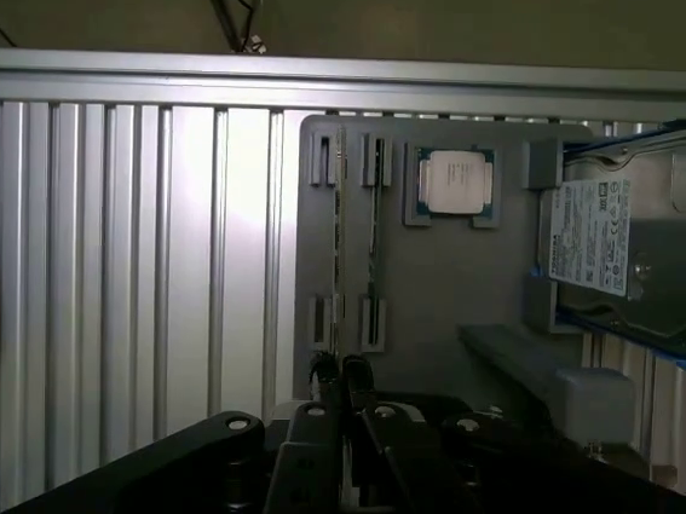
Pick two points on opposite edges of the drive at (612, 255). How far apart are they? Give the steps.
Actual size ~ 10.2 cm
Edge pixels: (612, 142), (612, 330)
Size in the image = 330 - 142 = 188 px
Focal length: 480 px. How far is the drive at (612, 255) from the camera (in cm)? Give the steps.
Distance from the camera = focal length * actual size / size in the image = 480 * 10.2 / 188 = 26.0 cm
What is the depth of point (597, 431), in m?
0.198
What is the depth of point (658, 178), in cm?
21.8
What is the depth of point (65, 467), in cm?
34.2
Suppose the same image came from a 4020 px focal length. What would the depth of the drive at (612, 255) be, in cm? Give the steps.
Distance from the camera = focal length * actual size / size in the image = 4020 * 10.2 / 188 = 218.1 cm
